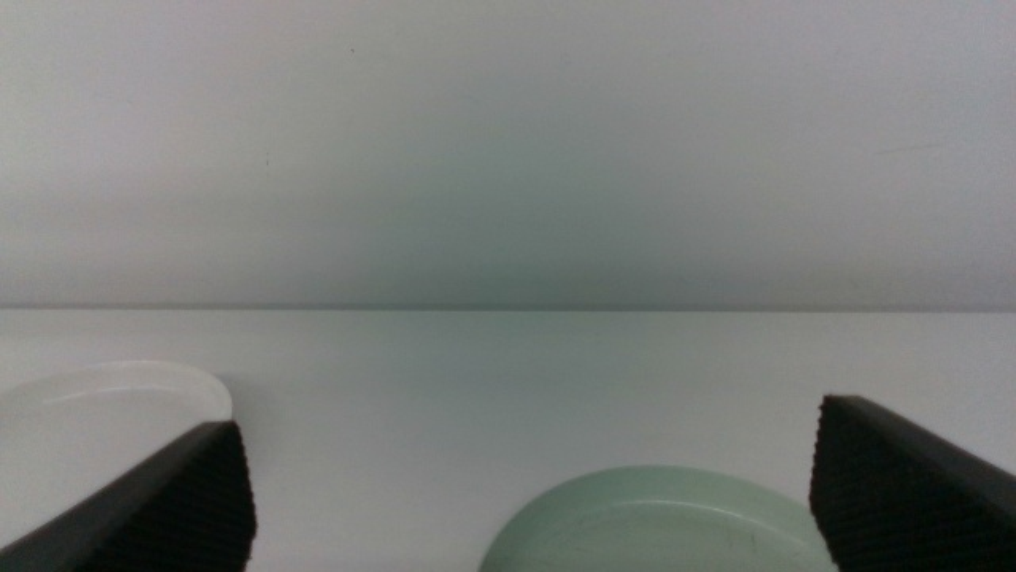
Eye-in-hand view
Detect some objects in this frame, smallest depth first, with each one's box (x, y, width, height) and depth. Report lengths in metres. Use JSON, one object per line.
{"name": "green plate", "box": [481, 467, 356, 105], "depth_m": 0.396}
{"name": "white plate", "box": [0, 361, 232, 187], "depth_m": 0.447}

